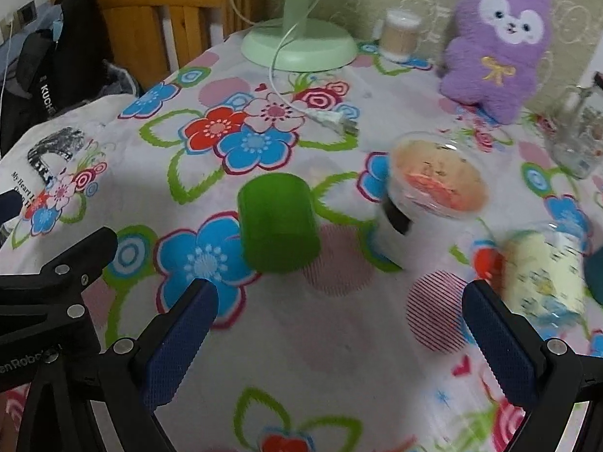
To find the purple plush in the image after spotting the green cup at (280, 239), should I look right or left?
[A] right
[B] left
[A]
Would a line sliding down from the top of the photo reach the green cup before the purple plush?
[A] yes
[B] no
[B]
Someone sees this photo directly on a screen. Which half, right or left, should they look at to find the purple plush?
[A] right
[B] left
[A]
